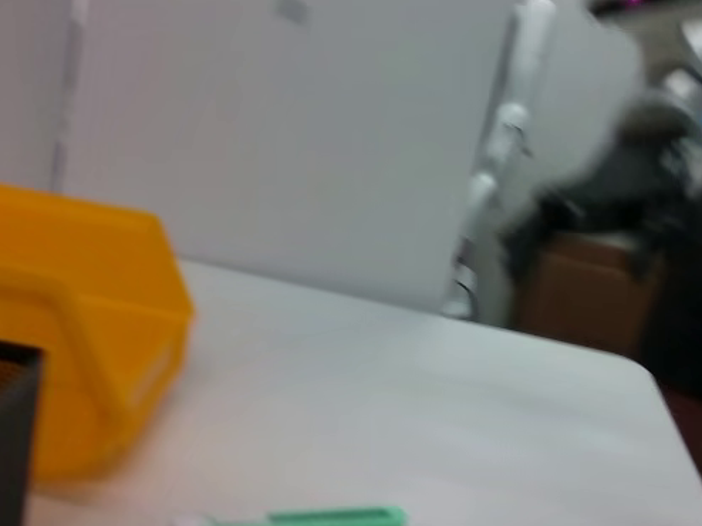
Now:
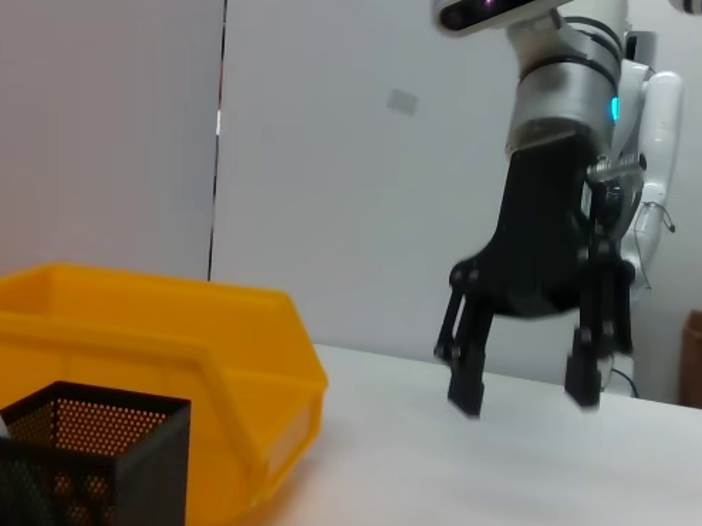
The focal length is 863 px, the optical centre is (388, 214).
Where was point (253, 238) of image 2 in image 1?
[112, 140]
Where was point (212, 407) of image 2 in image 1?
[67, 346]
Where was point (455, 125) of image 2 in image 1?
[344, 40]
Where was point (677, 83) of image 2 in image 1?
[549, 10]
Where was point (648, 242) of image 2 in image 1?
[503, 163]
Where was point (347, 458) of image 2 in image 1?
[210, 391]
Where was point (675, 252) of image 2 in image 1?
[530, 174]
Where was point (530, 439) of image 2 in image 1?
[398, 374]
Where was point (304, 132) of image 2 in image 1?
[177, 29]
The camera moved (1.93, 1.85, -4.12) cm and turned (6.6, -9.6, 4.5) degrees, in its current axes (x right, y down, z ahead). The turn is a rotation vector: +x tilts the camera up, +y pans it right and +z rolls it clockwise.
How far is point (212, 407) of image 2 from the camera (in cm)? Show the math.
In image 1: (67, 346)
Lens distortion: small
Without the rotation = (67, 346) rotated by (-6.6, 9.6, -4.5) degrees = (232, 461)
Parallax in y = 461 - 407 = 54 px
Pixels from centre = 461 - 214 = 247 px
Depth = (focal length * move down - pixels from centre * move ahead) / parallax = (863 * 1.85 - 247 * (-4.12)) / 54 = (1596.55 - (-1017.64)) / 54 = 2614.19 / 54 = 48.4 cm
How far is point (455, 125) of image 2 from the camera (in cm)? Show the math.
In image 1: (344, 40)
Lens distortion: small
Without the rotation = (344, 40) rotated by (-6.6, 9.6, -4.5) degrees = (479, 139)
Parallax in x = 479 - 455 = 24 px
Pixels from centre = 479 - 388 = 91 px
Depth = (focal length * move right - pixels from centre * move ahead) / parallax = (863 * 1.93 - 91 * (-4.12)) / 24 = (1665.59 - (-374.92)) / 24 = 2040.51 / 24 = 85.0 cm
